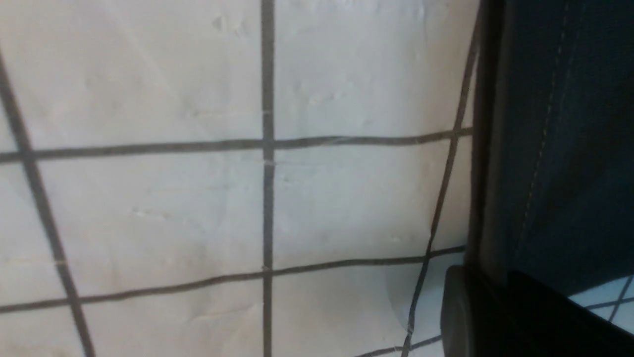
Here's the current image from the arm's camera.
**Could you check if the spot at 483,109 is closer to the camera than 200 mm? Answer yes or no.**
yes

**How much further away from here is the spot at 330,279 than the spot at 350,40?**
approx. 36 mm

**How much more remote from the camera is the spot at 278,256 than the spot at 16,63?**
approx. 41 mm

